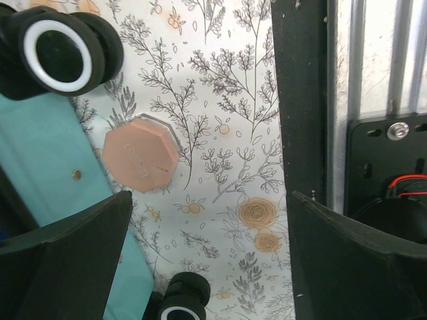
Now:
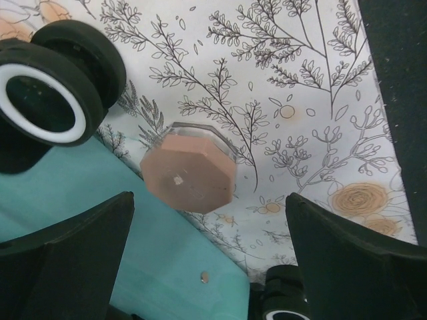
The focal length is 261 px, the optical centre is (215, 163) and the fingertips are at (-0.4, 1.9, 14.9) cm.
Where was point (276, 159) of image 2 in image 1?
[208, 164]
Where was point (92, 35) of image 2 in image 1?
[111, 31]
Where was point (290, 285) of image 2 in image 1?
[190, 289]
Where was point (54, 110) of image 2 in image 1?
[65, 64]
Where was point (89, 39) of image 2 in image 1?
[109, 32]
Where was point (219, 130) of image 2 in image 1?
[174, 129]
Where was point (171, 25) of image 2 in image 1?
[167, 46]
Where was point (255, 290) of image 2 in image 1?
[155, 299]
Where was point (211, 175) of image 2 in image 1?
[160, 156]
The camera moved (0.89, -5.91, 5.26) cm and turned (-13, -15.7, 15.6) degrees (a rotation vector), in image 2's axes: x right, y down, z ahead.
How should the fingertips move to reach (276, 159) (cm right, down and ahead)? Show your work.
In image 1: (208, 164)
Lens distortion: small
Without the rotation = (208, 164) rotated by (13, 15.7, -15.6) degrees = (273, 95)
Disparity in y = 95 - 159 = -64 px
Pixels from centre = 95 - 163 = -68 px
Depth = (focal length * move down - pixels from centre * move ahead) / disparity = (261 * (-5.91) - (-68) * 5.26) / (-64) = (-1542.51 - (-357.68)) / (-64) = -1184.83 / (-64) = 18.5 cm
Right of the camera = (x - centre x) * depth / focal length = (276 - 215) * 18.5 / 261 = 4.3 cm
Down from the camera = (y - centre y) * depth / focal length = (159 - 163) * 18.5 / 261 = -0.3 cm
From the fingertips = (right, down, depth) - fingertips = (4.3, -0.3, 18.5) - (-0.4, 1.9, 14.9) = (4.7, -2.2, 3.6) cm
If I closed now, would that point be between the fingertips? no
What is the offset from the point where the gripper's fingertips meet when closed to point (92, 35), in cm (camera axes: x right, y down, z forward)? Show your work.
In image 1: (111, 31)
Lens distortion: small
Without the rotation = (111, 31) rotated by (13, 15.7, -15.6) degrees = (138, -10)
Disparity in x = 138 - 92 = 46 px
Pixels from centre = 138 - 215 = -77 px
Depth = (focal length * move right - pixels from centre * move ahead) / disparity = (261 * 0.89 - (-77) * 5.26) / 46 = (232.29 - (-405.02)) / 46 = 637.31 / 46 = 13.9 cm
Right of the camera ~ -6.6 cm
Down from the camera ~ -7.0 cm
From the fingertips = (right, down, depth) - fingertips = (-6.6, -7.0, 13.9) - (-0.4, 1.9, 14.9) = (-6.2, -8.9, -1.0) cm
If I closed now, would that point be between the fingertips? no
